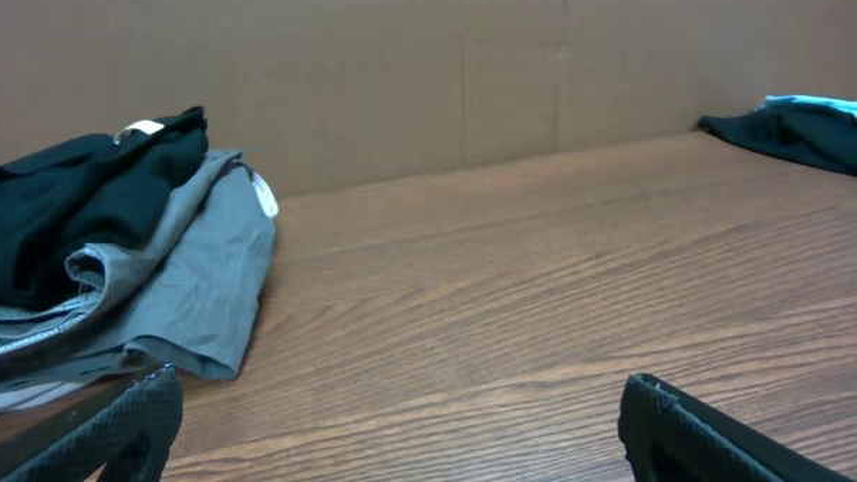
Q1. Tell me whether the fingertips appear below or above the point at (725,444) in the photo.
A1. Above.

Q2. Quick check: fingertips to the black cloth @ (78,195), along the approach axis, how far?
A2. 20.2 centimeters.

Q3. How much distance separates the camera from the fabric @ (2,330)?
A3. 27.7 centimeters.

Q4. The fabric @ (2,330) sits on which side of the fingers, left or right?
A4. Left.

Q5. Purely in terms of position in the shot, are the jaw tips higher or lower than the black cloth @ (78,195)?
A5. Lower.

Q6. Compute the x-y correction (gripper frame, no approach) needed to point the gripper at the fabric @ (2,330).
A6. Left by 24.3 centimeters, down by 10.6 centimeters.

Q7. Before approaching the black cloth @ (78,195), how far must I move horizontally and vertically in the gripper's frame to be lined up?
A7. Left by 20.9 centimeters, down by 3.9 centimeters.

